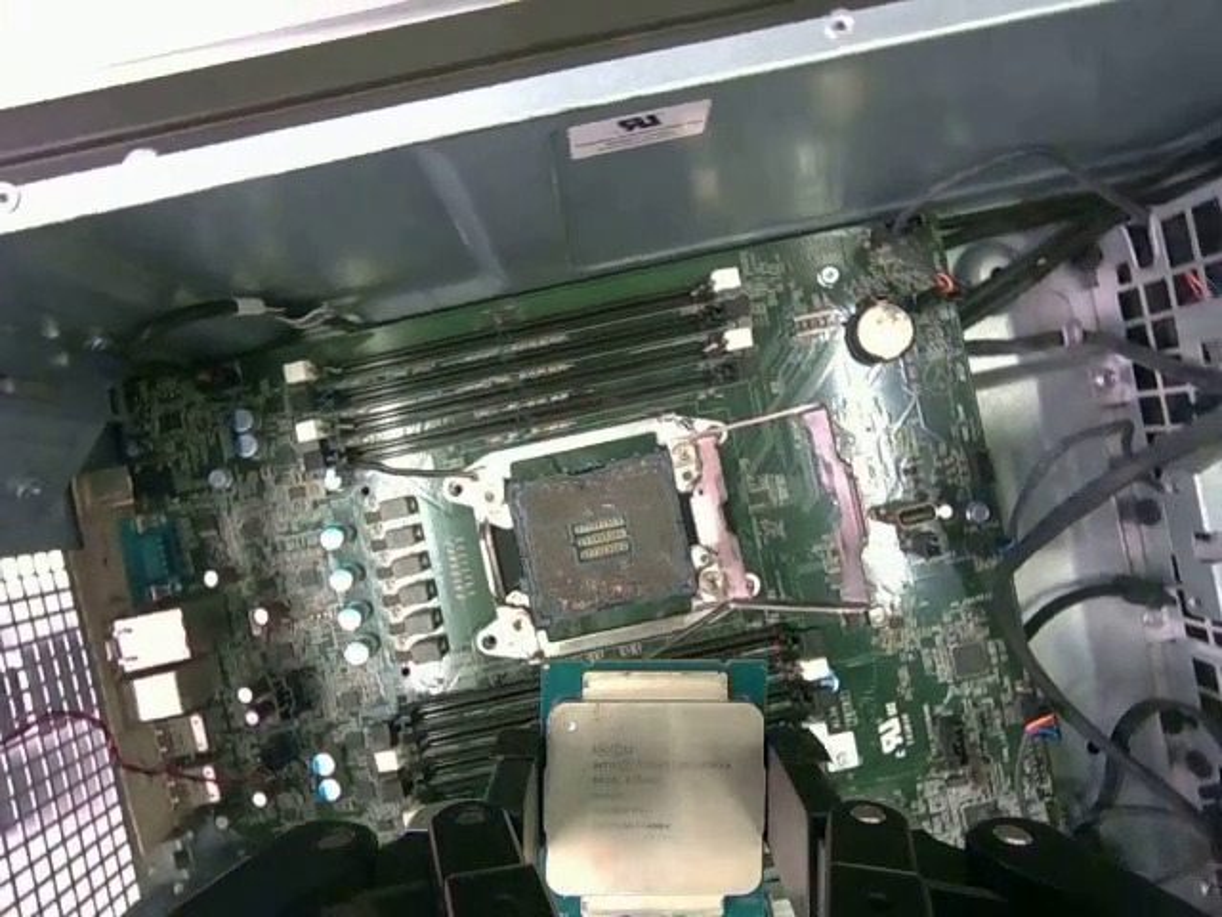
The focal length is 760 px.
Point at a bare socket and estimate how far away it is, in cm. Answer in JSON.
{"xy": [594, 539], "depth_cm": 27.0}
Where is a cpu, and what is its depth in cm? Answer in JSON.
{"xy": [653, 786], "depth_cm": 14.2}
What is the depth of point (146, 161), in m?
0.121
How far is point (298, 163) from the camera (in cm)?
12.3
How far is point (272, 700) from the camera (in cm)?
27.0
